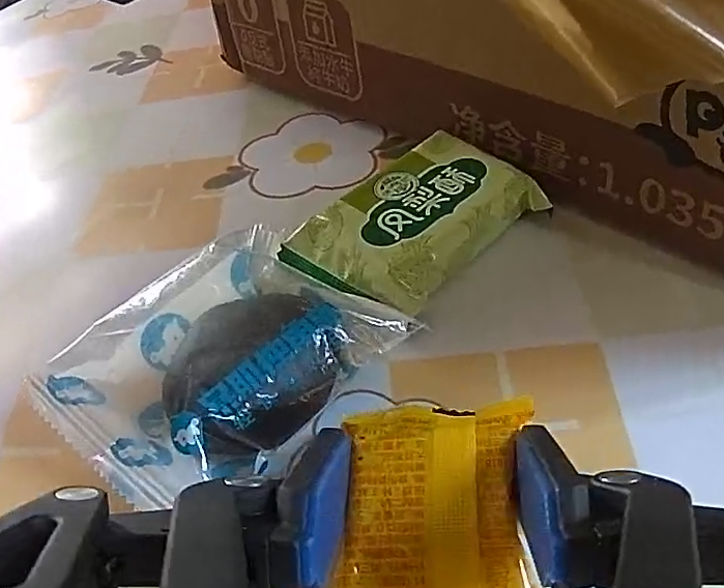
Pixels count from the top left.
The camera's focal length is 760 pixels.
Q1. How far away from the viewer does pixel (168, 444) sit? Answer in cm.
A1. 16.9

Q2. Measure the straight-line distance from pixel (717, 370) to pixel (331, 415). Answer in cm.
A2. 9.8

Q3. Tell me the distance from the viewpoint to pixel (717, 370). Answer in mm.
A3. 180

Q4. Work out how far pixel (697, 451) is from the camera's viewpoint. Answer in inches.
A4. 6.4

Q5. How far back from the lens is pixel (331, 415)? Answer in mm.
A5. 189

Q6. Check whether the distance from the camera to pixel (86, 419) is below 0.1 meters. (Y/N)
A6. N

